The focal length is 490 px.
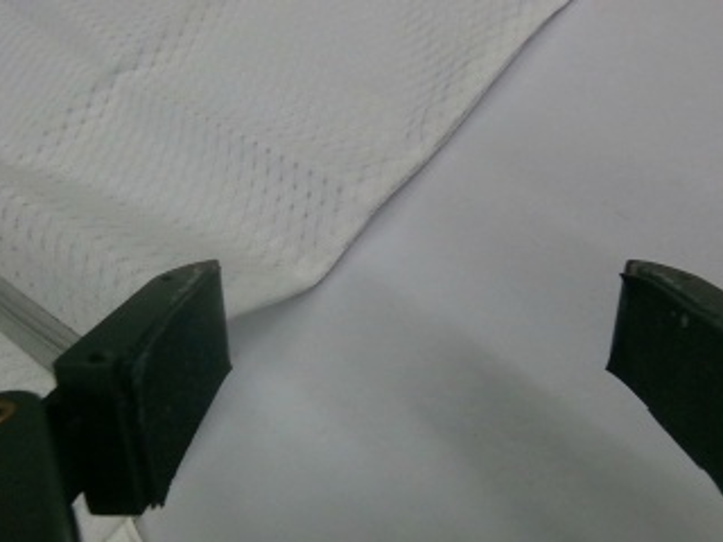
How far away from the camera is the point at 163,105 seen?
0.21 metres

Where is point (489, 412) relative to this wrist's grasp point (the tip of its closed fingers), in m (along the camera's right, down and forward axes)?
(0.019, 0.032, 0.019)

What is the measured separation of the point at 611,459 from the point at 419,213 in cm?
9.2

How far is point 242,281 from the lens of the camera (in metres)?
0.15

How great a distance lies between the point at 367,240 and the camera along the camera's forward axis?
0.534 ft

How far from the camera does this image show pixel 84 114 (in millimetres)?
215

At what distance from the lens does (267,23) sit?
0.23 m

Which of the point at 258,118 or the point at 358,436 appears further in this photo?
the point at 258,118

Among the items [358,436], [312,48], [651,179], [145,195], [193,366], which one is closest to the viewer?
[193,366]

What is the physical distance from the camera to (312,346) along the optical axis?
150 mm

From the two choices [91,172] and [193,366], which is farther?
[91,172]

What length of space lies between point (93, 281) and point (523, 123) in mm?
153

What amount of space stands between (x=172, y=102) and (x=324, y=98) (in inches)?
2.55

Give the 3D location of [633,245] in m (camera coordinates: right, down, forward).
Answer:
(0.085, -0.008, 0.147)

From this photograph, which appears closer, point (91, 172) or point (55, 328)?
point (55, 328)

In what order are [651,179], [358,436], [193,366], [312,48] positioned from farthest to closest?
1. [312,48]
2. [651,179]
3. [358,436]
4. [193,366]

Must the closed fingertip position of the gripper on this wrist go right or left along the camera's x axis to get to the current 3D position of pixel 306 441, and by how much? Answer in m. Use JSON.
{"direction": "left", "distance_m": 0.031}

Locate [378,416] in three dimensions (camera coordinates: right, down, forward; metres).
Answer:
(0.005, 0.040, 0.136)

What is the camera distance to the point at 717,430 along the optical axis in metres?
0.07

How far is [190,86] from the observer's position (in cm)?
21.2

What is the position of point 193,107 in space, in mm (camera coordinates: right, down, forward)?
(-69, -67, 206)

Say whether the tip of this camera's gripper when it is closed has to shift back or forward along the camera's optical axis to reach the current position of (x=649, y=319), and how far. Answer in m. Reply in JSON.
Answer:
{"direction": "back", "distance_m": 0.028}

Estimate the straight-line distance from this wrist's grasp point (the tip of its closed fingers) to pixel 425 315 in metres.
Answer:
0.04

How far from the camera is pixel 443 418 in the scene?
133 mm

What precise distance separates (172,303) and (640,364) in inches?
3.24

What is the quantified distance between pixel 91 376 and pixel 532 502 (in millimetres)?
104
